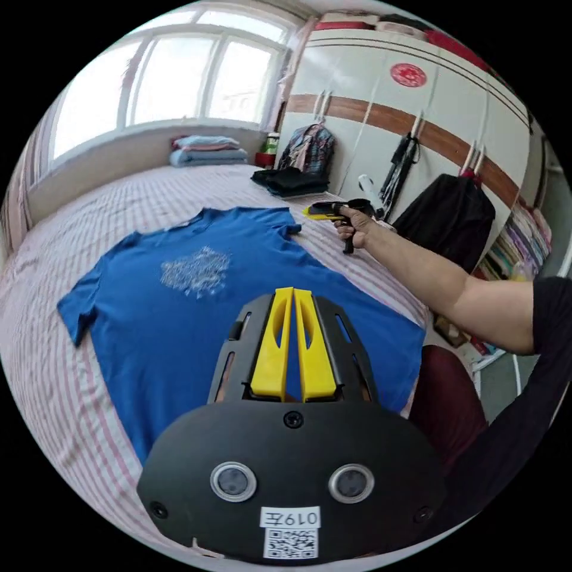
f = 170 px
Query: how far is it the surface at (167, 242) to the surface at (207, 283)
Result: 26.9 centimeters
Query: how far is it the surface at (240, 280) to the surface at (400, 206)
Result: 203.9 centimeters
Query: how far is it the surface at (244, 157) to the surface at (224, 174)
Result: 77.4 centimeters
Query: Report the depth value at the surface at (400, 206).
Result: 153.7 centimeters
Query: Work out how far the surface at (224, 174) is from the camera's viewpoint.
Result: 114.4 centimeters
Query: depth from camera for the surface at (207, 283)
Result: 38.9 centimeters
Query: What is the distance between the camera and the surface at (244, 157)?
Result: 159.7 centimeters
